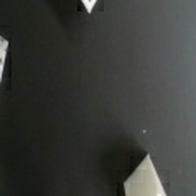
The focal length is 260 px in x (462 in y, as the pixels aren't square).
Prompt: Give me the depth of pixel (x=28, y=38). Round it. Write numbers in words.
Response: sixteen centimetres

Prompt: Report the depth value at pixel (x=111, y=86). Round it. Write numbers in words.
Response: seventeen centimetres

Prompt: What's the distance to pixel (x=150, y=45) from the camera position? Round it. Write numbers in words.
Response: sixteen centimetres

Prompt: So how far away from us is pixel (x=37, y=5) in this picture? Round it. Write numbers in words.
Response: sixteen centimetres

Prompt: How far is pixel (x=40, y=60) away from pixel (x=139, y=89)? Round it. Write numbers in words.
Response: six centimetres

